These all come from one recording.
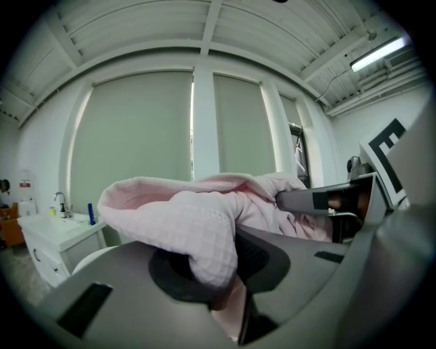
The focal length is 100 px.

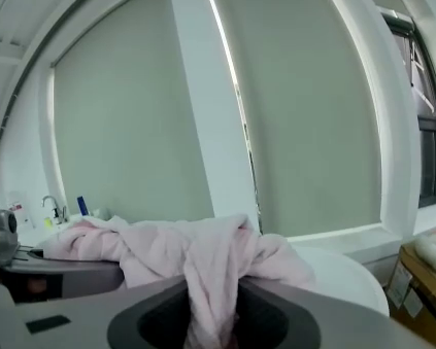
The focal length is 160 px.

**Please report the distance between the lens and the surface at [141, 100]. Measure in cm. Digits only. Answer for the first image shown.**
82.1

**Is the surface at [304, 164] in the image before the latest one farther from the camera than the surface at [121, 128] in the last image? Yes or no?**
Yes

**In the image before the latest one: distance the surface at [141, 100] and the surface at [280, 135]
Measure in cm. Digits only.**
165.2

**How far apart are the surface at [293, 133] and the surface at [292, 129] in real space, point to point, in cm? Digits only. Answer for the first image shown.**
10.9

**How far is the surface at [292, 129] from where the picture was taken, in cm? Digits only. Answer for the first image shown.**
143.4

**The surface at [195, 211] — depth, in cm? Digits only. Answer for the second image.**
92.7

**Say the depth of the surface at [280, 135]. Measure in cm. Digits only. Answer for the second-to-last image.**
109.1

